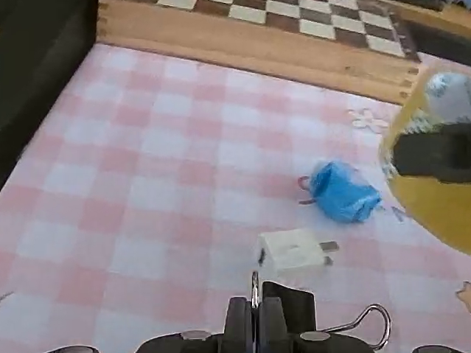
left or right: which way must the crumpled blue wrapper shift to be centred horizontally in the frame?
left

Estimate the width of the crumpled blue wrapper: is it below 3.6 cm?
no

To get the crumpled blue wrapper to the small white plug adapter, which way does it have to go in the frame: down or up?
down

